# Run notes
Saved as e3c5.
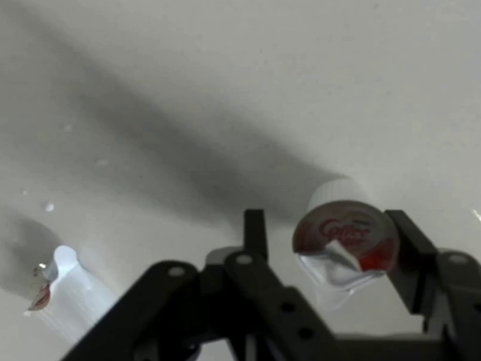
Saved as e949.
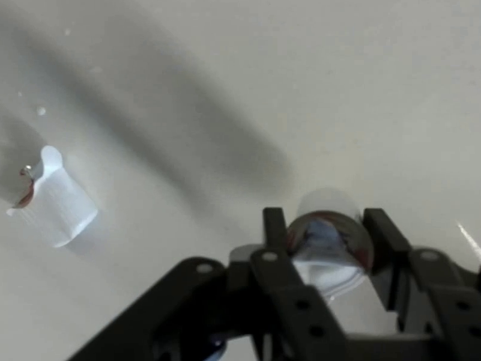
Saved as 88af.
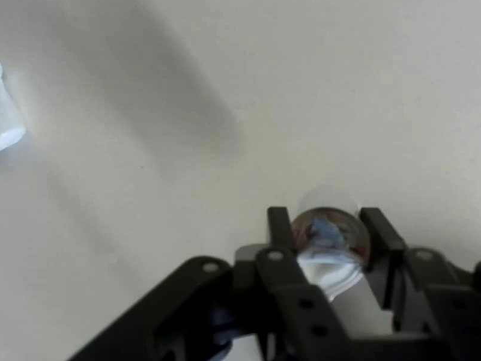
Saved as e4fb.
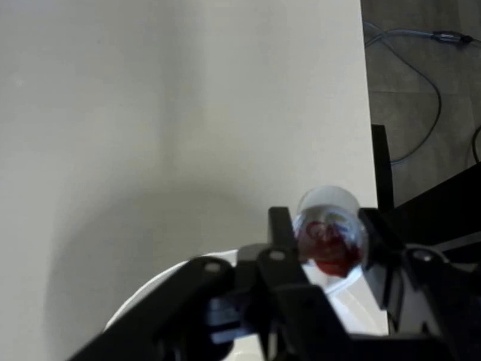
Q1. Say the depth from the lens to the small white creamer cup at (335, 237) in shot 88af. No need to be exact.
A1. 16 cm

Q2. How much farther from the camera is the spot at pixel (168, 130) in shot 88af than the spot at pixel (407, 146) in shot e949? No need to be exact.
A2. 4 cm

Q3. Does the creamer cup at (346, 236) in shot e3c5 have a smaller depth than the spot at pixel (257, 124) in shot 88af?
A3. yes

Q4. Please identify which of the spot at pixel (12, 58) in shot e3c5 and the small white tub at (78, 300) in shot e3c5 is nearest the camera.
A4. the spot at pixel (12, 58) in shot e3c5

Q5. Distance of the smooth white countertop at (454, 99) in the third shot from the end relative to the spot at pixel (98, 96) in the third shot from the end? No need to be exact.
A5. 15 cm

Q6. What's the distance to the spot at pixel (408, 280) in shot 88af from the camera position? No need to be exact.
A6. 11 cm

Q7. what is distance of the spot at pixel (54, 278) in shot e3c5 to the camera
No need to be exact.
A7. 18 cm

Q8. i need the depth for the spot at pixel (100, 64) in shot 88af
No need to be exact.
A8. 22 cm

